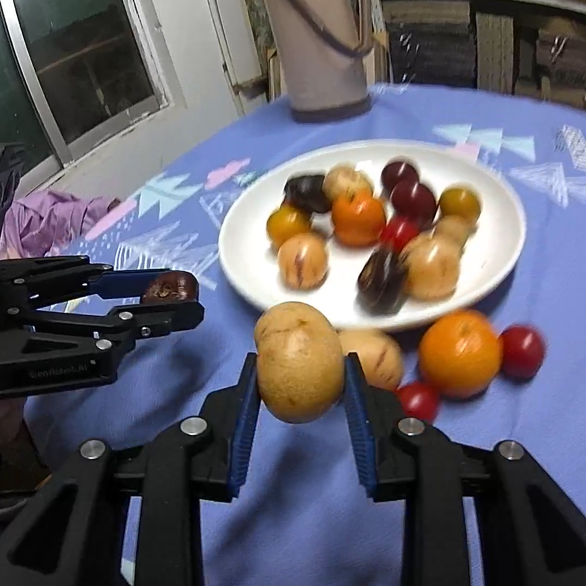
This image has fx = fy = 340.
What depth would a depth sensor at the camera report for the dark purple fruit at column 304, row 191 (cm)?
=> The photo places the dark purple fruit at column 304, row 191 at a depth of 25.1 cm.
So which is further, the red tomato at column 522, row 341 or the white plate?
=> Of the red tomato at column 522, row 341 and the white plate, the one sitting further away is the white plate.
How wide is the dark purple fruit at column 304, row 191, for grasping purposes (cm)?
=> To fit around the dark purple fruit at column 304, row 191, the fingers should spread 3.1 cm.
